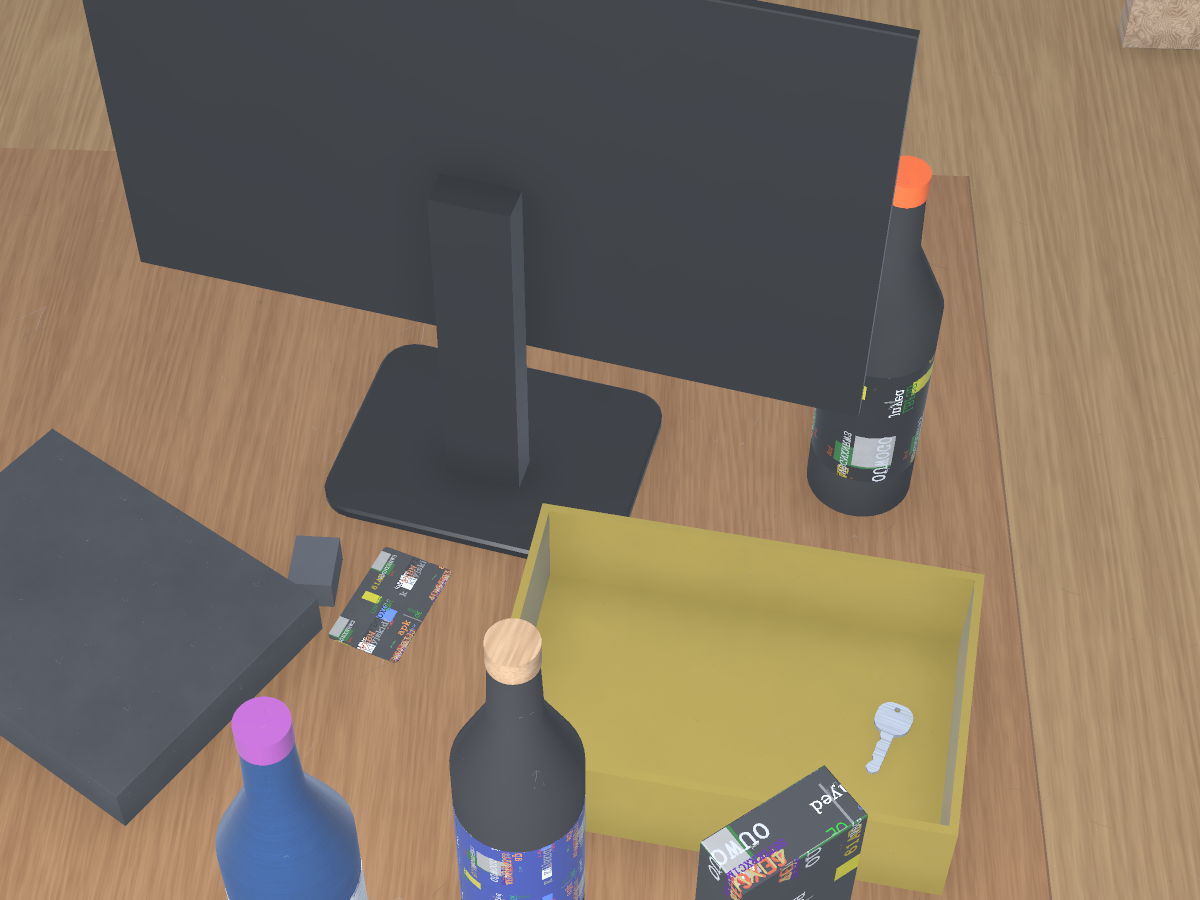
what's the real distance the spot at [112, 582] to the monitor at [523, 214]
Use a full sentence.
The spot at [112, 582] and the monitor at [523, 214] sit about 0.38 metres from each other.
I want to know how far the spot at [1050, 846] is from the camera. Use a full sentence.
The spot at [1050, 846] sits 2.25 metres from the camera.
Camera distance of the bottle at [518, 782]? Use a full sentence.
In camera coordinates, the bottle at [518, 782] has a depth of 1.14 metres.
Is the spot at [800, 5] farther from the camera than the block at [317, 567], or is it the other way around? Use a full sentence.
Looking at the spot at [800, 5] and the block at [317, 567], the one further back is the spot at [800, 5].
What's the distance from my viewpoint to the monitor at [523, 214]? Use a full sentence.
Along the camera's viewing axis, the monitor at [523, 214] is 1.35 metres out.
